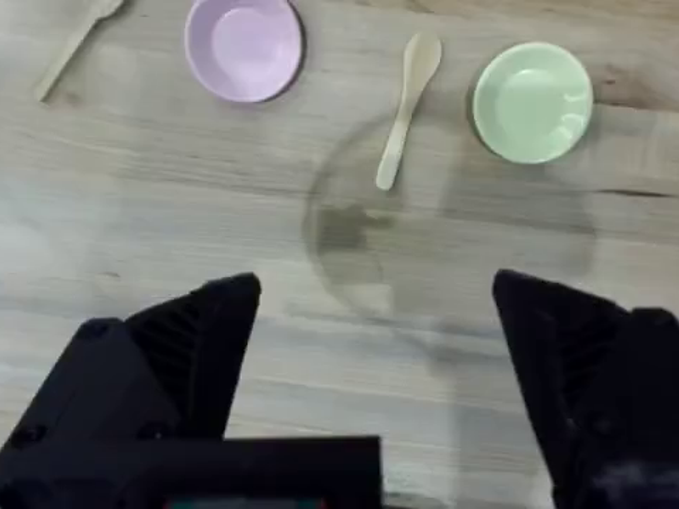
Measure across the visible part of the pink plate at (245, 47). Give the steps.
Physical size: about 7.9 cm
Edges: (186, 51), (303, 51)
Size in the image = 303 - 186 = 117 px
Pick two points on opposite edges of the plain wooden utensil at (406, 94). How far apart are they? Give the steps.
Physical size: about 10.5 cm
Edges: (375, 179), (430, 34)
Size in the image = sqrt((430 - 375)^2 + (179 - 34)^2) = 155 px
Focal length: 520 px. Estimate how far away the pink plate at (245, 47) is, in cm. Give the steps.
Depth = focal length * physical size / size in the image = 520 * 7.9 / 117 = 35.1 cm
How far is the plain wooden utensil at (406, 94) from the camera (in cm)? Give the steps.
Depth = focal length * physical size / size in the image = 520 * 10.5 / 155 = 35.2 cm
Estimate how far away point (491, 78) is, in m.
0.345
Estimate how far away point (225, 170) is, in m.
0.373
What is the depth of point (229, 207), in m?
0.378
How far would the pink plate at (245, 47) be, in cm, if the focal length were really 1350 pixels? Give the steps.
Depth = focal length * physical size / size in the image = 1350 * 7.9 / 117 = 91.2 cm
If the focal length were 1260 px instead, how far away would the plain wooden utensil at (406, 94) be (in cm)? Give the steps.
Depth = focal length * physical size / size in the image = 1260 * 10.5 / 155 = 85.4 cm
